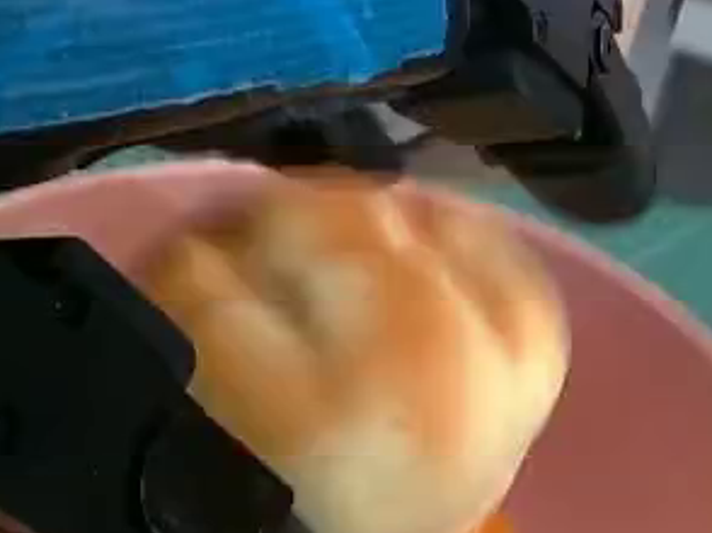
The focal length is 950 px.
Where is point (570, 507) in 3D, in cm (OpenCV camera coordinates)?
(5.6, 6.3, 24.6)

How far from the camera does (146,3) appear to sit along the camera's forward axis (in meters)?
0.06

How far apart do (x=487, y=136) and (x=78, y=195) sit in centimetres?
13.0

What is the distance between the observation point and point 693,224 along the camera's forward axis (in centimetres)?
47.7

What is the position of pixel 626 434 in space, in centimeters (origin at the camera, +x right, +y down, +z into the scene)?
(6.9, 4.3, 24.0)

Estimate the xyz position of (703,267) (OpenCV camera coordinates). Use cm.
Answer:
(16.6, 0.1, 44.1)

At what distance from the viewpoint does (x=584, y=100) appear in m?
0.14

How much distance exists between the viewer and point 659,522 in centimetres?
22.1

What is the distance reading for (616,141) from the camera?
0.474ft

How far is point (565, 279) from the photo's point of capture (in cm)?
25.5

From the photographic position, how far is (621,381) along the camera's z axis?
244 millimetres

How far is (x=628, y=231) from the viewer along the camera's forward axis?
461 mm

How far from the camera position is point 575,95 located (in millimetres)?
133
